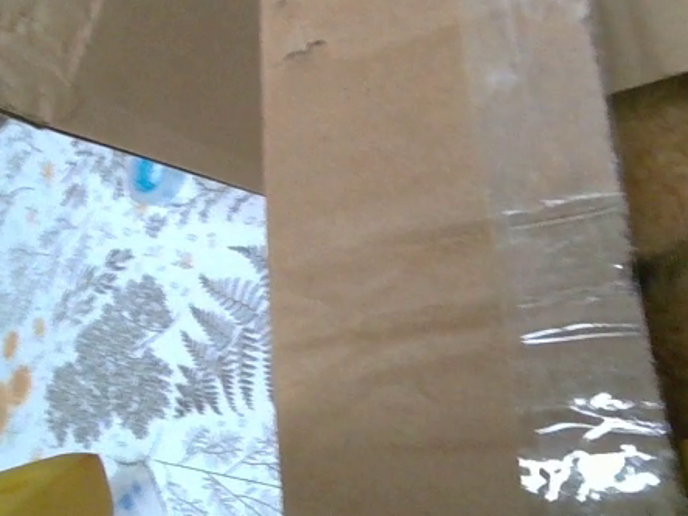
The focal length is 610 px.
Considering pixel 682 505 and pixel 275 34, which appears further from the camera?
pixel 275 34

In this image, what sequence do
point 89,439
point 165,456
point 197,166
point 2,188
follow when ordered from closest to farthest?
point 197,166, point 165,456, point 89,439, point 2,188

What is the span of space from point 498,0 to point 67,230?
456 millimetres

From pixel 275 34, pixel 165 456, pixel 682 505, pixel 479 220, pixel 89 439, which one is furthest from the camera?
pixel 89 439

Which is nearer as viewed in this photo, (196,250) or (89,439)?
(196,250)

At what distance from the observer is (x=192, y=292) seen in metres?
0.39

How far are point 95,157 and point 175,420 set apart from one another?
0.737ft

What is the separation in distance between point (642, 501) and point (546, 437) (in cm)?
1.5

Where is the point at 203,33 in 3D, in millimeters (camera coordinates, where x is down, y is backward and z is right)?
(-81, -219, -50)

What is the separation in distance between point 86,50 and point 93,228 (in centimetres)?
29.8

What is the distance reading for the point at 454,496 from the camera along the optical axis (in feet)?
0.32

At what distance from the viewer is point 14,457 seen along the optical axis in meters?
0.48

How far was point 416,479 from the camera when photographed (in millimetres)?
100

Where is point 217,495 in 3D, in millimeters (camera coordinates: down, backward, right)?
(136, -350, -72)

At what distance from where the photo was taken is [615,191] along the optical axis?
3.54 inches

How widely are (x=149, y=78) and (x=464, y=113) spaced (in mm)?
143

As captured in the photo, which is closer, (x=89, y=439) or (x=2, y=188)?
(x=89, y=439)

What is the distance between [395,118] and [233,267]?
0.27 metres

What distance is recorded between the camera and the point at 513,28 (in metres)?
0.10

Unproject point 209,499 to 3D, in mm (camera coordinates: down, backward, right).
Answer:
(140, -352, -77)

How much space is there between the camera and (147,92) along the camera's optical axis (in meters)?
0.21

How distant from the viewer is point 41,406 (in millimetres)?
472

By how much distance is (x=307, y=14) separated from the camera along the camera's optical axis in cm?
12.6
